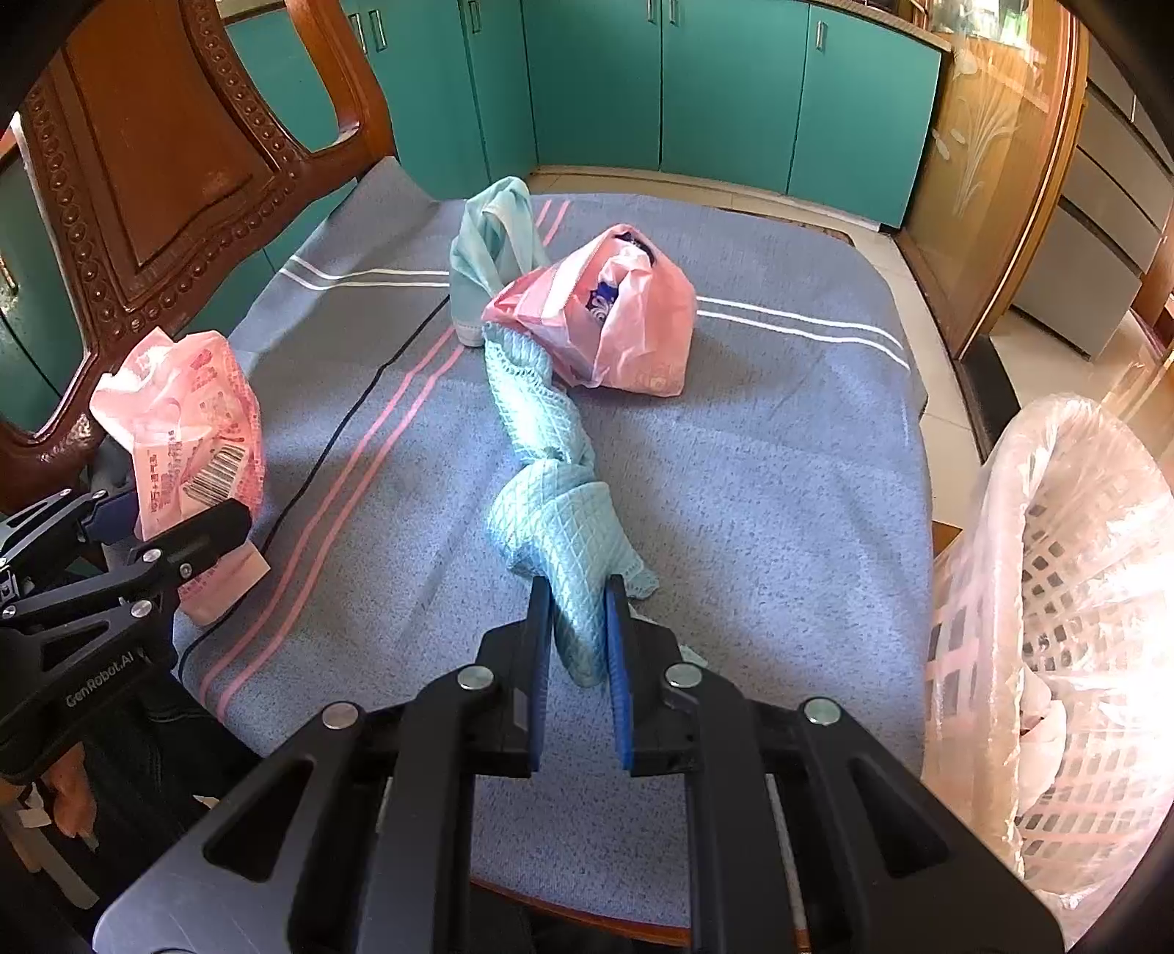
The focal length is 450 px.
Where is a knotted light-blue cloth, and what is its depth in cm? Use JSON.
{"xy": [552, 521], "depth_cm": 11.9}
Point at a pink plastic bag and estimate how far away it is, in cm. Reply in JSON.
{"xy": [613, 312], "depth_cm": 15.3}
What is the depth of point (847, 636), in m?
0.124
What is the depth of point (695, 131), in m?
1.077
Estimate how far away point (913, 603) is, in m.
0.125
